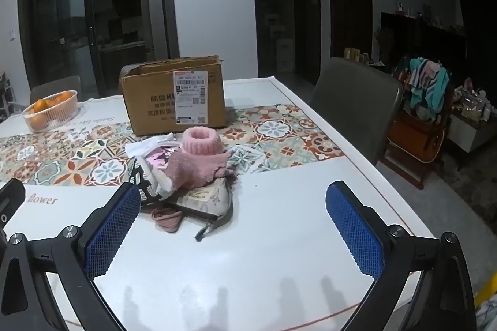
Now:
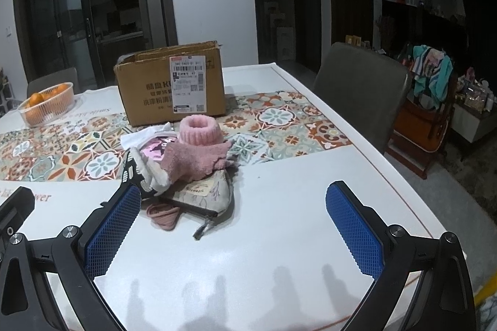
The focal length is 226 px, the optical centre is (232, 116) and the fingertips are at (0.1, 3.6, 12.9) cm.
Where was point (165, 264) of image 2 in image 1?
[168, 264]
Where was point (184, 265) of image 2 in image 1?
[185, 266]
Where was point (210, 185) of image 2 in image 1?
[211, 191]
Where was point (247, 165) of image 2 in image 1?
[246, 174]
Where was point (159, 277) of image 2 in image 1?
[162, 275]
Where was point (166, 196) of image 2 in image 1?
[170, 201]
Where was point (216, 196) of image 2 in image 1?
[216, 202]
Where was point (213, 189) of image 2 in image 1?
[213, 195]
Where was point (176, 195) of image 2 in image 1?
[180, 201]
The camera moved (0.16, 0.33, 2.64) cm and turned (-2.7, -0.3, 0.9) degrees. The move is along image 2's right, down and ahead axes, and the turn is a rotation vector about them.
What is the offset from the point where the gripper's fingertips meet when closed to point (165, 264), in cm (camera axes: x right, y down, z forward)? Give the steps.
In image 1: (168, 264)
Lens distortion: large, but it mostly cancels out here
Without the rotation = (168, 264) rotated by (2.7, 0.3, -0.9) degrees = (173, 250)
Disparity in y = 250 - 264 = -14 px
Pixels from centre = 250 - 116 = 134 px
Depth = (focal length · move down - pixels from centre · move ahead) / disparity = (226 · 0.33 - 134 · 2.64) / (-14) = (74.58 - 353.76) / (-14) = -279.18 / (-14) = 19.9 cm
Right of the camera ≈ -7.3 cm
Down from the camera ≈ 16.1 cm
Offset = (right, down, depth) - fingertips = (-7.3, 16.1, 19.9) - (0.1, 3.6, 12.9) = (-7.4, 12.5, 7.0) cm
Would closing now pinch that exact spot? no
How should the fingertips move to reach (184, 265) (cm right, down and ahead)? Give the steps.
In image 1: (185, 266)
Lens distortion: too large to triangulate
Estimated depth ≈ 20.6 cm
Right of the camera ≈ -5.4 cm
Down from the camera ≈ 16.4 cm
Offset = (right, down, depth) - fingertips = (-5.4, 16.4, 20.6) - (0.1, 3.6, 12.9) = (-5.5, 12.8, 7.7) cm
Would closing now pinch that exact spot? no
